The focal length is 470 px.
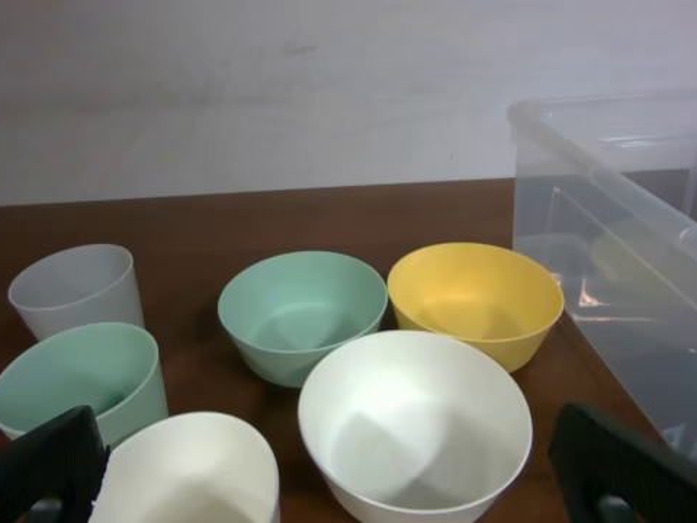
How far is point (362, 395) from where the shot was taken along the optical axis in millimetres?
284

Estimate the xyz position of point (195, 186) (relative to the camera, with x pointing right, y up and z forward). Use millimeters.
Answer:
(-202, 99, 616)

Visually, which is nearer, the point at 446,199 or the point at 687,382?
the point at 687,382

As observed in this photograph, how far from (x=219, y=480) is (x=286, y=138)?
437 millimetres

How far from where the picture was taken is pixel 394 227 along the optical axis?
515mm

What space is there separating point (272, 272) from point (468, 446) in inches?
7.57

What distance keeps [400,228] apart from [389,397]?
10.10 inches

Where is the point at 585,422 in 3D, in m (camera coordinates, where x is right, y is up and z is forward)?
(0.043, -0.029, 0.086)

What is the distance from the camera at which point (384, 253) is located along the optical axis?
1.544 ft

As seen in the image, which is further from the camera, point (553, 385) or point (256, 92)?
point (256, 92)

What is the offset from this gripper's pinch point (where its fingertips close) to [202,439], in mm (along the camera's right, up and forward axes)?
(-67, -53, 133)

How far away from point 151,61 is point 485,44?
0.382 metres

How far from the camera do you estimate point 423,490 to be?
0.251 metres

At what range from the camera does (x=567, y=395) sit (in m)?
0.309

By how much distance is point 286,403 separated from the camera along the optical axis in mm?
313

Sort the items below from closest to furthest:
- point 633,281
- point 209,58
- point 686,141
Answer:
point 633,281 → point 686,141 → point 209,58

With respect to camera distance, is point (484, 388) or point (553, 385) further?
point (553, 385)

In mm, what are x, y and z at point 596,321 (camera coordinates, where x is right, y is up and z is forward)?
(165, -40, 318)

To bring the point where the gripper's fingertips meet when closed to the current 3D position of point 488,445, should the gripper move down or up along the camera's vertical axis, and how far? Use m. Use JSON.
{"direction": "down", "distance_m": 0.067}

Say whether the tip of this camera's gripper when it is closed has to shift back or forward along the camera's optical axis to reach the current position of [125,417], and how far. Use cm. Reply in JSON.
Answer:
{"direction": "forward", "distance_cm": 12.1}

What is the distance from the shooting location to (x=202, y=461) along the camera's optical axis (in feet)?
0.769

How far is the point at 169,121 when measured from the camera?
0.572 meters

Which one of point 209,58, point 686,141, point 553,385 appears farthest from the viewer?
point 209,58

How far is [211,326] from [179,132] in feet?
0.998

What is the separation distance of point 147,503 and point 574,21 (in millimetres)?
596

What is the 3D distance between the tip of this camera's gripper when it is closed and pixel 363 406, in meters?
0.196

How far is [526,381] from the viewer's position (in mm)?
321
